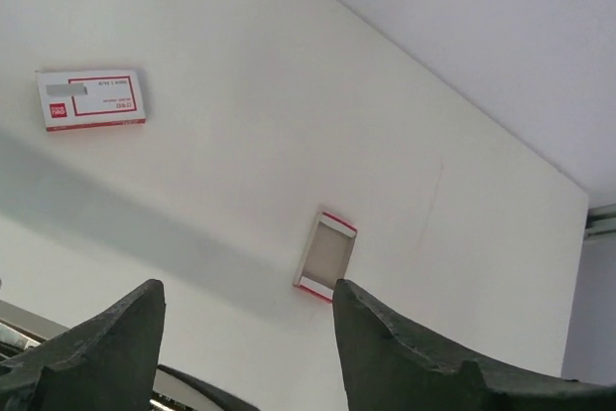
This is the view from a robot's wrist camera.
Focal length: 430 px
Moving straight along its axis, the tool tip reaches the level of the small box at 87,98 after 0.183 m.
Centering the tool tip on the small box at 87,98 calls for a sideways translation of 0.113 m left.
